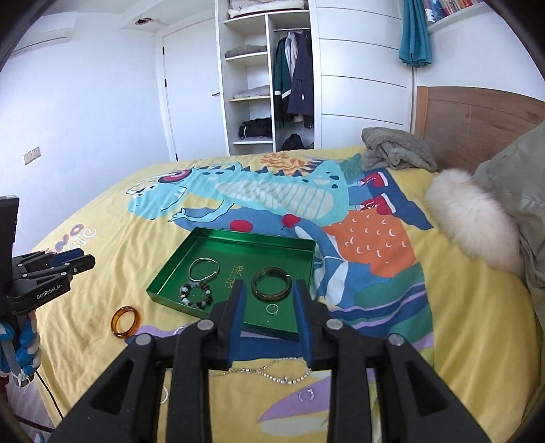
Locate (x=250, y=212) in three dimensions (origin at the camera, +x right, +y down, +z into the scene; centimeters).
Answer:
(-5.5, -4.8, 60.2)

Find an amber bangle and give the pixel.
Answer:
(125, 322)

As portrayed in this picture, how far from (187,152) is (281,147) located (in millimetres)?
1342

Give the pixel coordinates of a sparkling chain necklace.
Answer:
[272, 373]

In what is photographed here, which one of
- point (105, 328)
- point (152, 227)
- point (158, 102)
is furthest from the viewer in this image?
point (158, 102)

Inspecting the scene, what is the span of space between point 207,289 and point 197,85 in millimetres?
2349

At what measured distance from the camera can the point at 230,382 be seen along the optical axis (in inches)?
9.57

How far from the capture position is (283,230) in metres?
0.52

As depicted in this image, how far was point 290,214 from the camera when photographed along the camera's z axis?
0.55 metres

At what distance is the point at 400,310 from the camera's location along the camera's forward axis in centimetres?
26.6

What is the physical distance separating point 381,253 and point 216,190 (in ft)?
1.98

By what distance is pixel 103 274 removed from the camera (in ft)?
1.37

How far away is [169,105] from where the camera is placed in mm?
2027

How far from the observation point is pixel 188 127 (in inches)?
85.06

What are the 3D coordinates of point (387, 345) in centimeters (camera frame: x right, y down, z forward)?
(4.5, 4.4, 6.1)

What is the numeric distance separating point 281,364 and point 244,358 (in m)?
0.06

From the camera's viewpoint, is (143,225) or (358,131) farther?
(358,131)

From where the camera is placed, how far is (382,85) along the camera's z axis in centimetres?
104.2

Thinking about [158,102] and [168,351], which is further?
[158,102]
